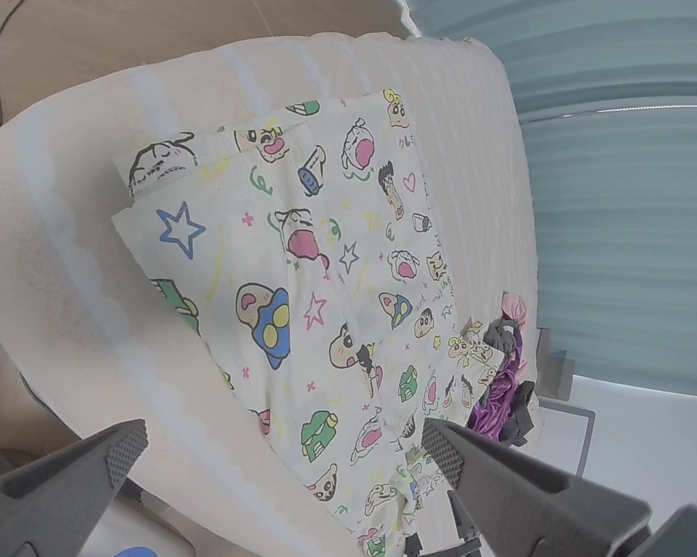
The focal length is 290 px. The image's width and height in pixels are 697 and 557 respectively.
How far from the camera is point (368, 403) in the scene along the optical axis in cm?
26.7

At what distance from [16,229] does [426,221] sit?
39.1 cm

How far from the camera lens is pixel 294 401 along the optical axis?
0.204 metres

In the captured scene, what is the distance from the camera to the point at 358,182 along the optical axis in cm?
26.3

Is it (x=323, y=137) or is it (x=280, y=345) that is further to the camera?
(x=323, y=137)

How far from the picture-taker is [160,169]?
0.135m

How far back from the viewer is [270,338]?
181 millimetres

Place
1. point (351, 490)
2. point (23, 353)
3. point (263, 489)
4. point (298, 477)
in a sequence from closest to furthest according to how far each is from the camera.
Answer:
point (23, 353) < point (263, 489) < point (298, 477) < point (351, 490)

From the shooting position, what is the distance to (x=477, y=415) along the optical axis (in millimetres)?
551

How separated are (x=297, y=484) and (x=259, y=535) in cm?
6.7

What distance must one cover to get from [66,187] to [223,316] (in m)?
0.113

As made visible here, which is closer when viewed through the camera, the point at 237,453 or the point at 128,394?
the point at 128,394

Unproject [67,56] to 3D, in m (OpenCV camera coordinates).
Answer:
(-0.503, -0.442, 0.306)

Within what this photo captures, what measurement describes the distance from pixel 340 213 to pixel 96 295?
0.620ft

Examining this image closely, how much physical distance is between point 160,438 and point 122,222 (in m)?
0.130

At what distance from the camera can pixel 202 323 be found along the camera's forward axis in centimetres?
15.3

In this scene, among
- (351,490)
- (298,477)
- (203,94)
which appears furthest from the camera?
(351,490)

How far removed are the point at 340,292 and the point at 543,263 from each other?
1833mm

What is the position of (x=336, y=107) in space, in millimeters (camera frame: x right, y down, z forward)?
(-6, -156, 247)

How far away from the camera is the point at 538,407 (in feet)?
4.936

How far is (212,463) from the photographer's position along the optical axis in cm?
16.2

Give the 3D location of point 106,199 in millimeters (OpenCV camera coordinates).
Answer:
(-122, -43, 115)
